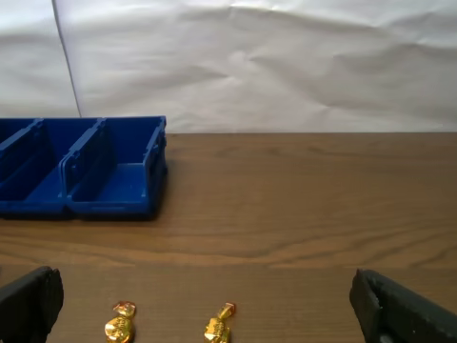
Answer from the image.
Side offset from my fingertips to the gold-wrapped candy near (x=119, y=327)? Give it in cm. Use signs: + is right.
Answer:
-7.8
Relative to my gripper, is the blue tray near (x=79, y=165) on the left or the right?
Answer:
left
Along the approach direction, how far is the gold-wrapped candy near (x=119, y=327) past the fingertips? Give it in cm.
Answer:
9.4
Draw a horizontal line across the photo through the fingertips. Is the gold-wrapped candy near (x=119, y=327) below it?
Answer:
Yes
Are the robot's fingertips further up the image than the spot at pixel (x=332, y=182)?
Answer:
No
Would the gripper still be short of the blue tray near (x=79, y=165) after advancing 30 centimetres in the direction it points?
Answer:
No
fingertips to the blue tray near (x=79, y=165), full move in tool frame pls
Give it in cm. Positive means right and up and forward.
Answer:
-16.1, -9.3, 25.6
